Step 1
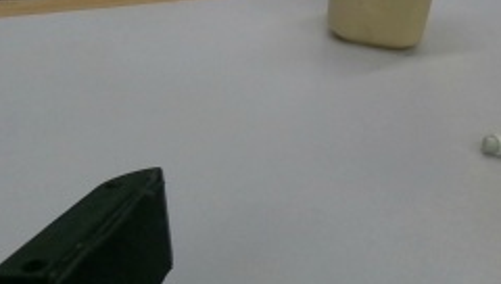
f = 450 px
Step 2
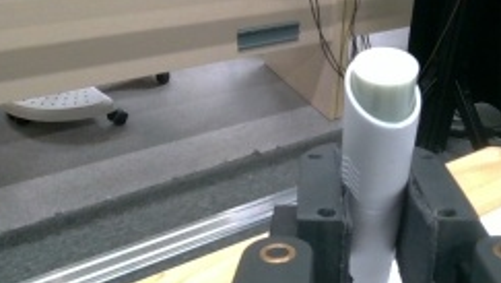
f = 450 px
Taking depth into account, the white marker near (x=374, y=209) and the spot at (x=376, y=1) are 155.2 cm apart.
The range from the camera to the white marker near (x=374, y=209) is 8.9 cm.
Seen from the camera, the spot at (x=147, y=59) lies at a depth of 130.9 cm.
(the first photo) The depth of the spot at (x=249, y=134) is 28.4 cm.
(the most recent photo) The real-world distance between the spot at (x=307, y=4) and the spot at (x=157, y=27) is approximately 47.0 cm.
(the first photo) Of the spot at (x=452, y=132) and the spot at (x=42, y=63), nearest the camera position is the spot at (x=452, y=132).
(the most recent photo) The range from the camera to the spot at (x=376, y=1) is 150.3 cm.
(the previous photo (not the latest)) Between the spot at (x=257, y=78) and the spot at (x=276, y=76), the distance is 1.5 cm.
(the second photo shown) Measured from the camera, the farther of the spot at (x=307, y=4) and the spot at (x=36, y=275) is the spot at (x=307, y=4).
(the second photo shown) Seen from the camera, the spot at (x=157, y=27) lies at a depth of 127.5 cm.
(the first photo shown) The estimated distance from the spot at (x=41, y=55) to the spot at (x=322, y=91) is 20.9 cm.
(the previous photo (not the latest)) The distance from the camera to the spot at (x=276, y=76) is 34.1 cm.
